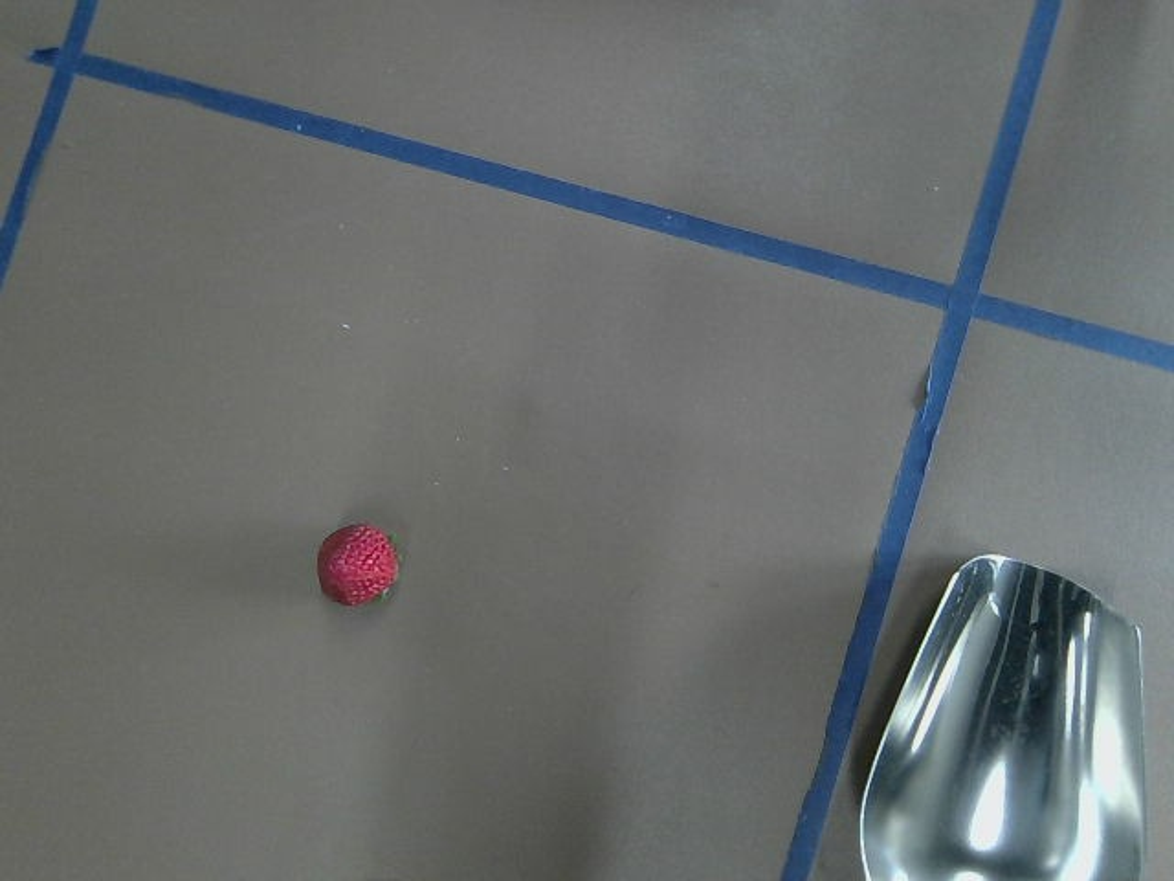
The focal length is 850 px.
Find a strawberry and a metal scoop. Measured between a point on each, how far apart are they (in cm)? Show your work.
Strawberry: at (356, 558), depth ≈ 32.8 cm
Metal scoop: at (1009, 779), depth ≈ 31.3 cm
Offset across the image ≈ 25.8 cm
Depth offset = 32.8 − 31.3 = 1.5 cm
Total distance = √(offset across the image² + depth offset²) = √(25.8² + 1.5²) = 25.8 cm
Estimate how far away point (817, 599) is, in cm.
33.8
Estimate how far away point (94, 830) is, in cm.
35.4
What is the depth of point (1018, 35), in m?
0.345
